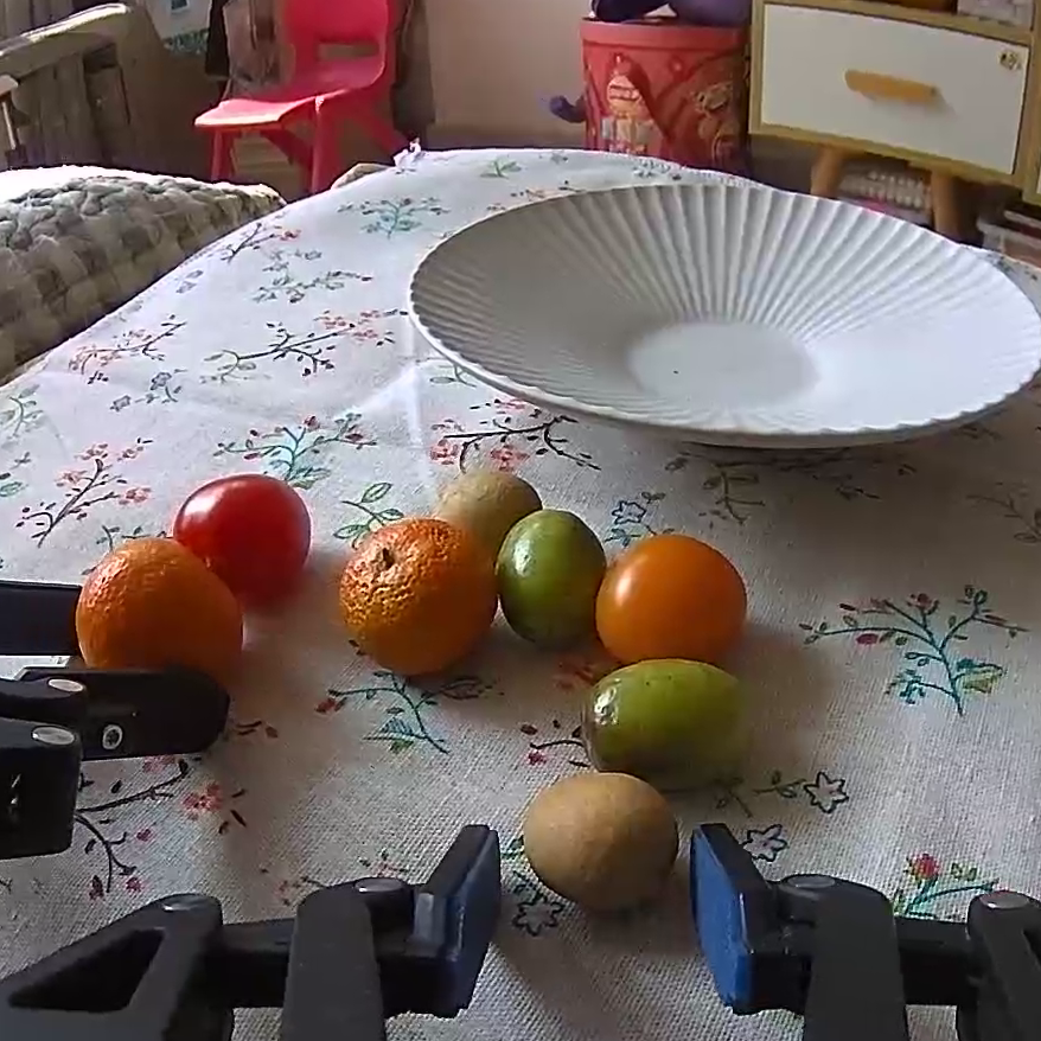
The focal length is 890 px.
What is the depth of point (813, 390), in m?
0.281
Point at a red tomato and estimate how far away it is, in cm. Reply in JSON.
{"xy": [242, 535], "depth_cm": 20.7}
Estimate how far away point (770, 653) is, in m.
0.207
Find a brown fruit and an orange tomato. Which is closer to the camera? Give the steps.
Brown fruit: pixel (601, 840), depth ~ 15.0 cm
Orange tomato: pixel (672, 600), depth ~ 18.8 cm
Compare the depths: 15.0 < 18.8
Closer to the camera: brown fruit
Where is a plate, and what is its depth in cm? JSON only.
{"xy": [554, 262], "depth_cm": 31.7}
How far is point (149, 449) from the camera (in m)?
0.280
